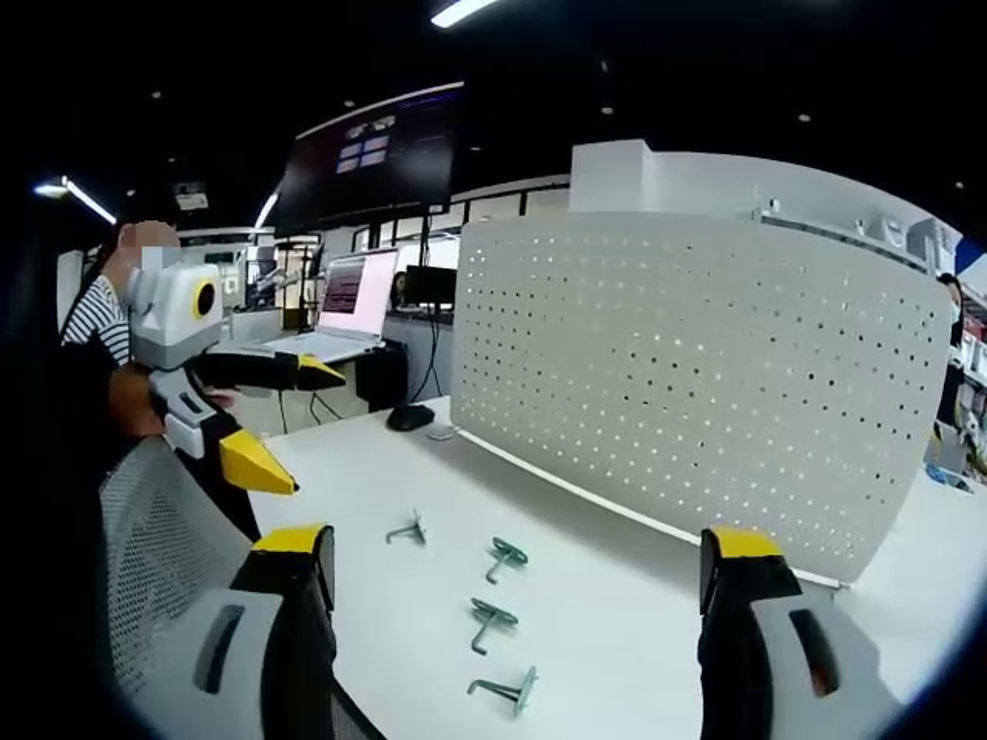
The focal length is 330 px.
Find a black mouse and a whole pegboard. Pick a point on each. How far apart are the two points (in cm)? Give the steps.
Black mouse: pixel (406, 417), depth ≈ 59.0 cm
Whole pegboard: pixel (707, 370), depth ≈ 29.7 cm
Gap across the image ≈ 40.7 cm
Depth gap = 59.0 − 29.7 = 29.3 cm
Straight-line distance = √(gap across the image² + depth gap²) = √(40.7² + 29.3²) = 50.1 cm
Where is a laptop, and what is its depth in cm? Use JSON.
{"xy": [347, 332], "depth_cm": 79.6}
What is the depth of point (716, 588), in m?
0.06
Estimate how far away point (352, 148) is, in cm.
61.7
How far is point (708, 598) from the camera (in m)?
0.07
